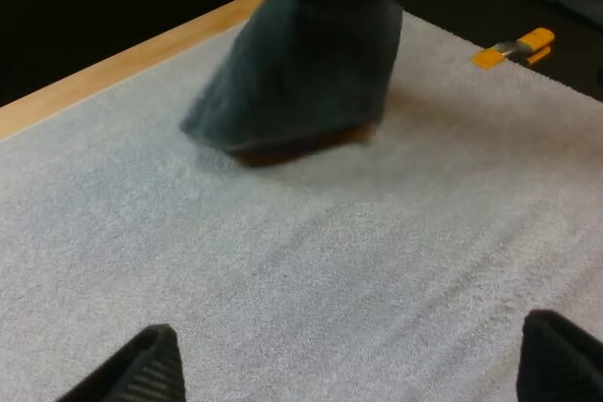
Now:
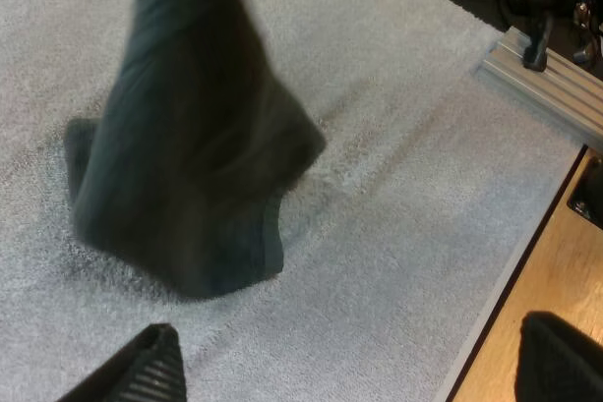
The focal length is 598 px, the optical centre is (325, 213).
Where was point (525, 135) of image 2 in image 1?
out of view
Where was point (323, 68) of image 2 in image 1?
[501, 192]
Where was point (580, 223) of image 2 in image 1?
out of view
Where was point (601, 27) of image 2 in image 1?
out of view
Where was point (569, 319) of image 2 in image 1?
out of view
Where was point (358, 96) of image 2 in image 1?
[538, 219]
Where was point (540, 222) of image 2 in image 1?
out of view
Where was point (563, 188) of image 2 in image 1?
out of view
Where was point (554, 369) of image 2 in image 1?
on the gripper
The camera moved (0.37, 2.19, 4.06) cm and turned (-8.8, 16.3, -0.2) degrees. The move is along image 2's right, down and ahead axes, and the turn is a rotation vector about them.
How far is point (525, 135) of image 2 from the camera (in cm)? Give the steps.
In image 1: out of view, so can't triangulate
Depth by eye ≈ 54.5 cm
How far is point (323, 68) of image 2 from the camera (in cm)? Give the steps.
In image 1: (501, 192)
Lens distortion: small
Corrected for the turn = (501, 192) rotated by (8.8, -16.3, 0.2) degrees = (327, 101)
Disparity in y = 101 - 68 = 33 px
Pixels from centre = 101 - 213 = -112 px
Depth = (focal length × move down - pixels from centre × move ahead) / disparity = (598 × 2.19 - (-112) × 4.06) / 33 = (1309.62 - (-454.72)) / 33 = 1764.34 / 33 = 53.5 cm
